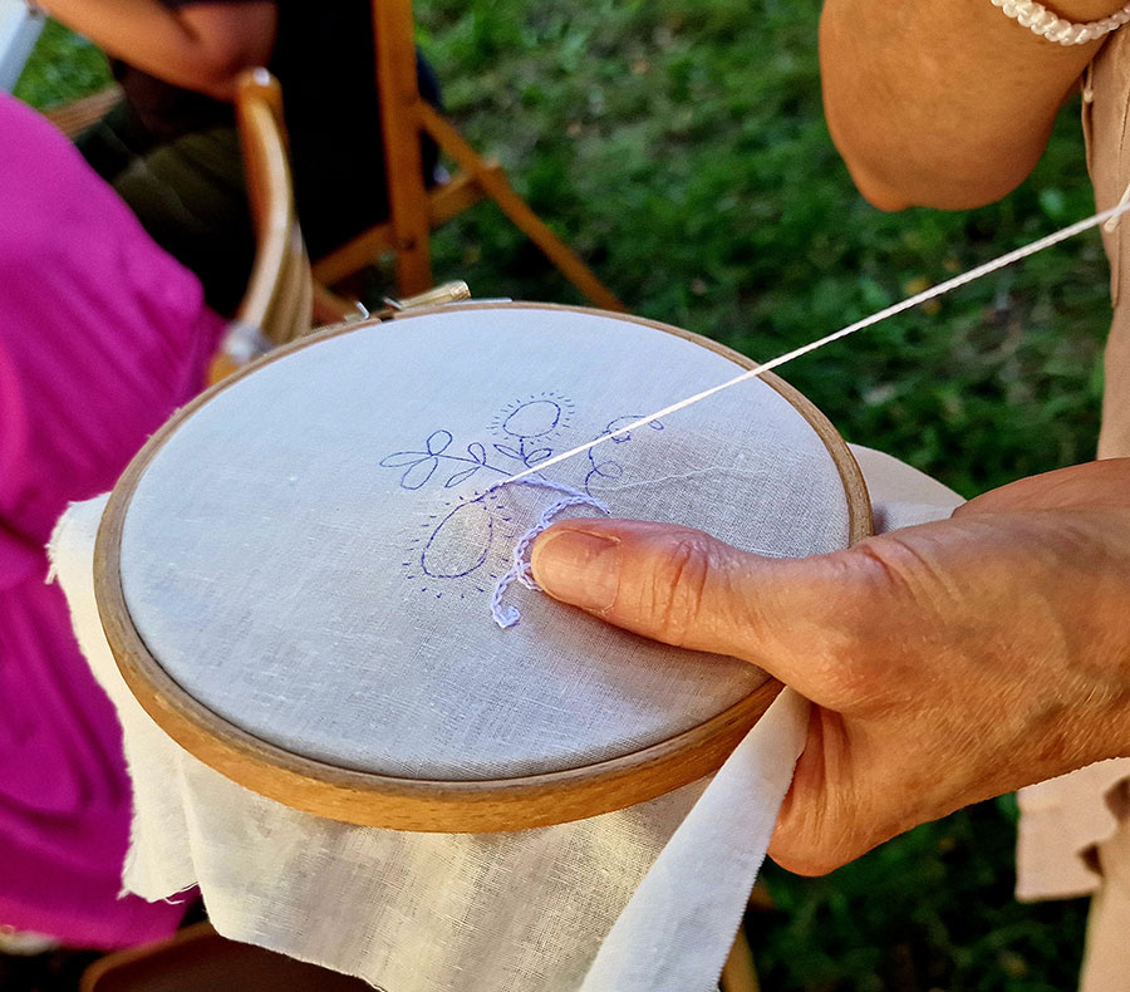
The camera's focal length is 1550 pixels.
Operator: What distance is the wooden chair located at x=276, y=239 from the camera at?
Robot: 0.776 m
Operator: which one is more distant the wooden chair leg located at x=517, y=209 or point x=133, y=340
Robot: The wooden chair leg located at x=517, y=209
Operator: Estimate the camera's range to point x=501, y=582.
Robot: 0.585 m
